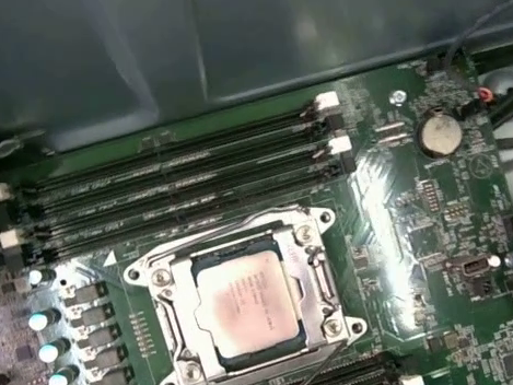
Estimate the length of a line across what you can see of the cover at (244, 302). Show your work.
Actual size ≈ 8.3 cm
Opposite edges: (162, 328), (332, 275)
Size in the image = sqrt((332 - 162)^2 + (328 - 275)^2) = 178 px
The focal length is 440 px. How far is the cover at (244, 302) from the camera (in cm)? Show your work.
Distance = focal length * actual size / size in the image = 440 * 8.3 / 178 = 20.5 cm
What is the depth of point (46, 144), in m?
0.194
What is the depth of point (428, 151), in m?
0.211
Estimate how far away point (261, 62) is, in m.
0.172
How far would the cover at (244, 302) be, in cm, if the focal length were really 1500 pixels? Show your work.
Distance = focal length * actual size / size in the image = 1500 * 8.3 / 178 = 69.9 cm
